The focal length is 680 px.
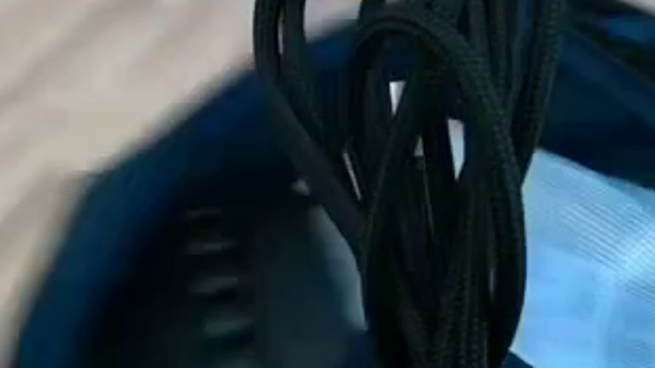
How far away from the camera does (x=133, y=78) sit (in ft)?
1.46

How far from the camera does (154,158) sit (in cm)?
31.0

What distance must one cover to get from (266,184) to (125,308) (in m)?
0.09

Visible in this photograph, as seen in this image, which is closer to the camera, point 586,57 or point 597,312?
point 597,312

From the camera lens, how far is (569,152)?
402 millimetres

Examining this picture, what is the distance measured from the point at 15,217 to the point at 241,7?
0.763ft

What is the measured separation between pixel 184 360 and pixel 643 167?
10.88 inches

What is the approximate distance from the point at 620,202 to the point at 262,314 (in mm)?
198

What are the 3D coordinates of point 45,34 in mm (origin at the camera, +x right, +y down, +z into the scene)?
(-181, -95, 458)

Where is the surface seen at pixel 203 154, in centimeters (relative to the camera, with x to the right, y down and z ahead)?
(-5.6, -1.3, 31.8)

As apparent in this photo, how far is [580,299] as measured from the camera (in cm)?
31.2

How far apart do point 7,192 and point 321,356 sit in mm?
204

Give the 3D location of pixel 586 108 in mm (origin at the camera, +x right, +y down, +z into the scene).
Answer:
(151, -44, 395)

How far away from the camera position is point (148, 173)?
0.30 m

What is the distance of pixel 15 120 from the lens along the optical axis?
1.332ft

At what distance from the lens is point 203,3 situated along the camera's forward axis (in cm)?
50.8

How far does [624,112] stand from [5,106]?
357 millimetres

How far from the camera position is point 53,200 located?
1.221 ft

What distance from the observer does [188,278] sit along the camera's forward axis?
29.3 cm
